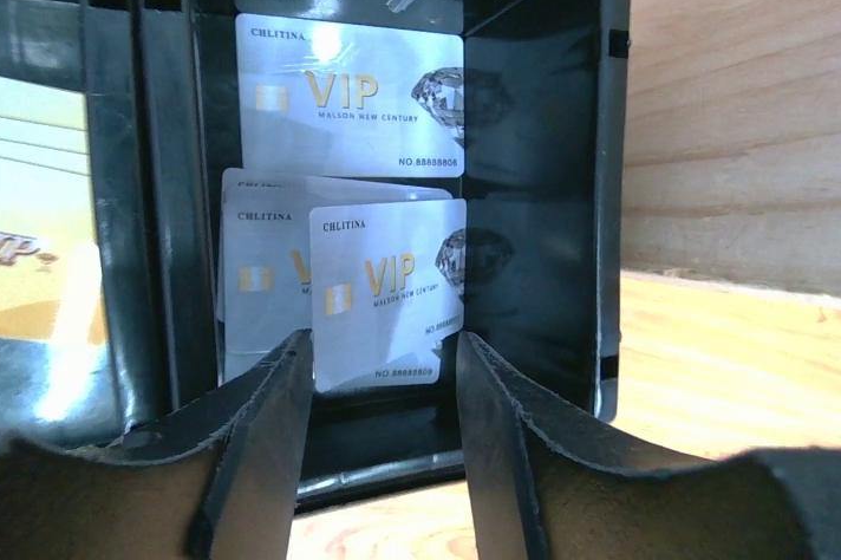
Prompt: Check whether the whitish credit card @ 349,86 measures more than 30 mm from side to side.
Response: Yes.

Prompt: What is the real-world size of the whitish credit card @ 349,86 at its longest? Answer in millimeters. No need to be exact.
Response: 82

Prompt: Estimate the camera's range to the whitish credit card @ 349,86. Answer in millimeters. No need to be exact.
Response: 181

